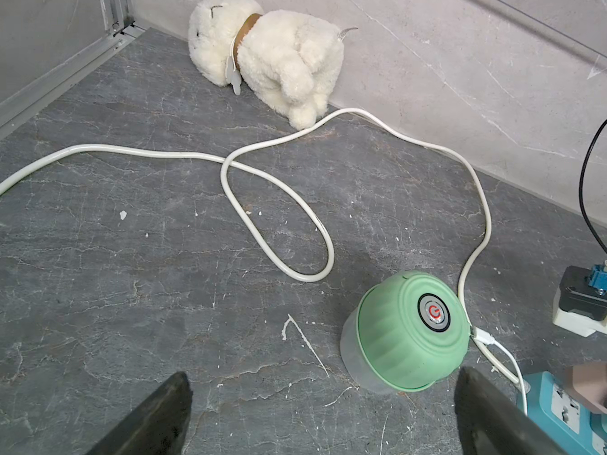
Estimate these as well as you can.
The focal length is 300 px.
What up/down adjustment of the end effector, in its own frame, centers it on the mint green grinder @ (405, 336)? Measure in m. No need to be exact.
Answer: 0.09 metres down
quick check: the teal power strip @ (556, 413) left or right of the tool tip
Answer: right
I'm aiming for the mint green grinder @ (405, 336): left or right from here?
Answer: right
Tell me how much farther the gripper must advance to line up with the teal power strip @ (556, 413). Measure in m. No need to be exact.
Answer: ~0.14 metres
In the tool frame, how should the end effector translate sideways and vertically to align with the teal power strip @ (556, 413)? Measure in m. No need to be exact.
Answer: 0.25 metres right; 0.23 metres down
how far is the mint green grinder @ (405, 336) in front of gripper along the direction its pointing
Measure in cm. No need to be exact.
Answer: ~10 centimetres
